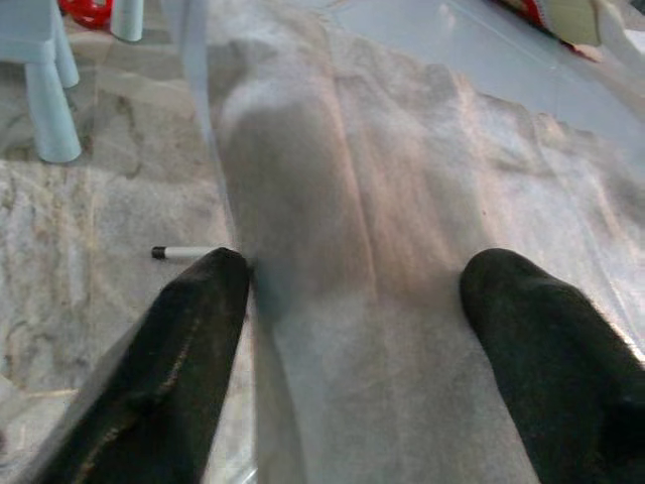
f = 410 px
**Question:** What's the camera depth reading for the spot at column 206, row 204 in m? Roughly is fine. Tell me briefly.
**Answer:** Depth: 0.98 m.

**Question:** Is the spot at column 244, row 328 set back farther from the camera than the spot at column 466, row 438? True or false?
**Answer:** true

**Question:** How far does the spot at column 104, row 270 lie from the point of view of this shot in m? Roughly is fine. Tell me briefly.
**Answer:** That's 0.81 m.

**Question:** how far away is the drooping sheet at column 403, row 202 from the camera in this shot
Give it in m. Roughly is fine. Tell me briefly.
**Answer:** That's 0.11 m.

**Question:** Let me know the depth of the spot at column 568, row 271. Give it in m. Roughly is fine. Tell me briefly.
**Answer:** Around 0.12 m.

